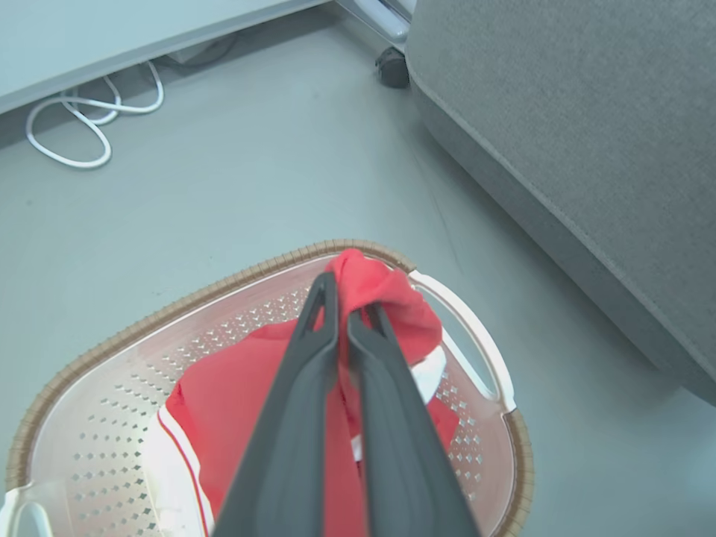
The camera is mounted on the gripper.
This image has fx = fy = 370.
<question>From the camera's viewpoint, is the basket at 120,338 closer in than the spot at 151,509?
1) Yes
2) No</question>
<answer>1) Yes</answer>
